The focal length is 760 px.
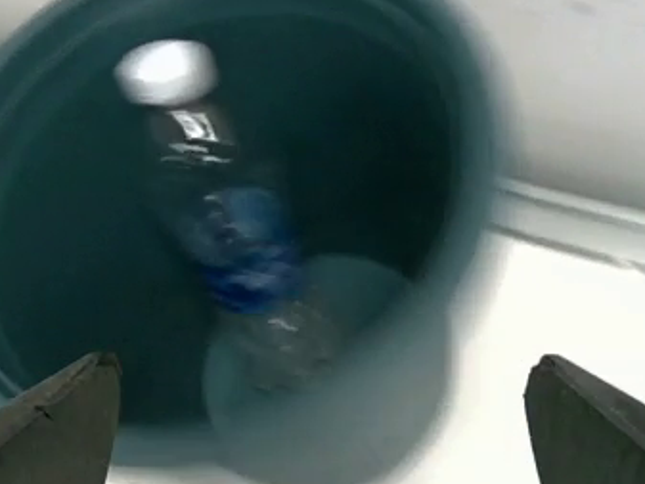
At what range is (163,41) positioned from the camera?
359 millimetres

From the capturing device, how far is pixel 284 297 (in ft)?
1.295

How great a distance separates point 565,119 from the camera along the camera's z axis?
19.53 inches

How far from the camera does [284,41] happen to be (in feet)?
1.185

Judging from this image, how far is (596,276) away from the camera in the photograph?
1.578 ft

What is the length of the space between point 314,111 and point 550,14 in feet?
0.500

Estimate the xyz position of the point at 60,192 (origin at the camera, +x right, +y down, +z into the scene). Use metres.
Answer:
(-0.125, -0.023, 0.360)

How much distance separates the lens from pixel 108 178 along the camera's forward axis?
382 mm

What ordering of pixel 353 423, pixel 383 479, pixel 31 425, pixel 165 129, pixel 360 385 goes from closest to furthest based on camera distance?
pixel 31 425 < pixel 360 385 < pixel 353 423 < pixel 165 129 < pixel 383 479

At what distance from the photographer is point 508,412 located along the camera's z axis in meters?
0.452

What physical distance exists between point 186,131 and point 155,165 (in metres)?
0.032

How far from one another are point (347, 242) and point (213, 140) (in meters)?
0.125

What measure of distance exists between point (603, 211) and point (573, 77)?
0.346 ft

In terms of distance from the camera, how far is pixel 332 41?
34.8 centimetres

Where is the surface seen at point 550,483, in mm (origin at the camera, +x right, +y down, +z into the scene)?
(40, 43, 131)

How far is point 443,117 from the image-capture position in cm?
30.4

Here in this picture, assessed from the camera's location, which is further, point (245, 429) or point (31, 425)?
point (245, 429)

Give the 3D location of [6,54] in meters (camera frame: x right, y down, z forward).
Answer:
(-0.137, -0.081, 0.331)

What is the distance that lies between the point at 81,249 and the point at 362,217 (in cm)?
15.9

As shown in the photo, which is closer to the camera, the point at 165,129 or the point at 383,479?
the point at 165,129

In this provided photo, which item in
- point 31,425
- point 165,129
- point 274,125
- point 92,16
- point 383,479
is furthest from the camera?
point 383,479

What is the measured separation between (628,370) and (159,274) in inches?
11.18
